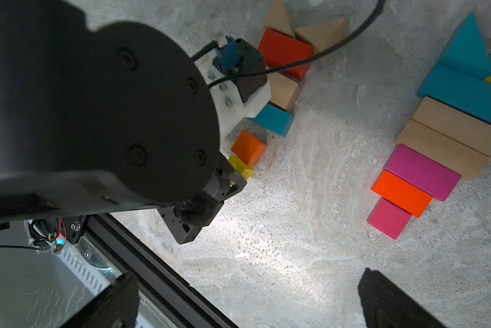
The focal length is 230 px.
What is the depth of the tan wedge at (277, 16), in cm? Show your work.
Actual size ~ 2.9 cm
Edges: (264, 21), (287, 13)
Apparent size = sqrt((287 - 264)**2 + (21 - 13)**2) = 24 px
Distance = focal length * actual size / apparent size = 230 * 2.9 / 24 = 27.8 cm
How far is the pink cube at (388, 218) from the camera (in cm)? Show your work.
Actual size ~ 3.0 cm
Edges: (381, 231), (396, 206)
Apparent size = sqrt((396 - 381)**2 + (231 - 206)**2) = 29 px
Distance = focal length * actual size / apparent size = 230 * 3.0 / 29 = 23.8 cm
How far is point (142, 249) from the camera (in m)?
0.355
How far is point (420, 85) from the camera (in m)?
0.246
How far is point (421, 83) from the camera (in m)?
0.247
